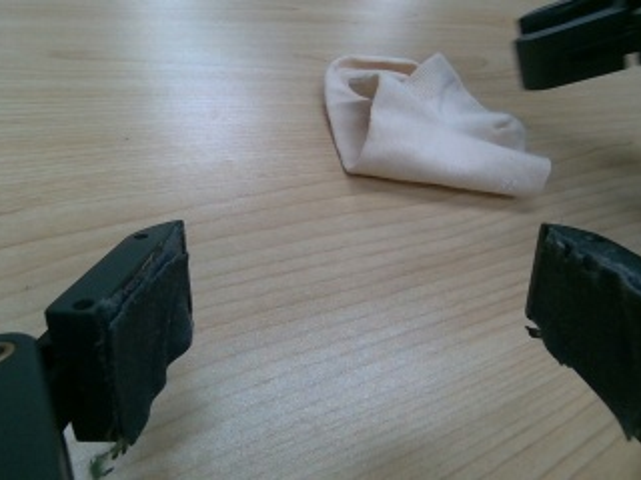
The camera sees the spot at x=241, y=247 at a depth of 14.4 centimeters.
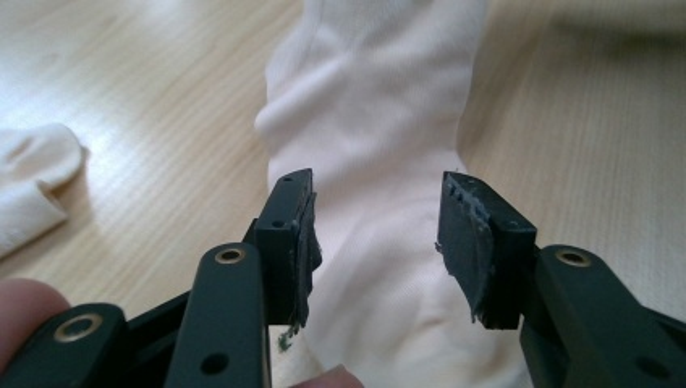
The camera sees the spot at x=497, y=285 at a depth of 7.5 centimeters.
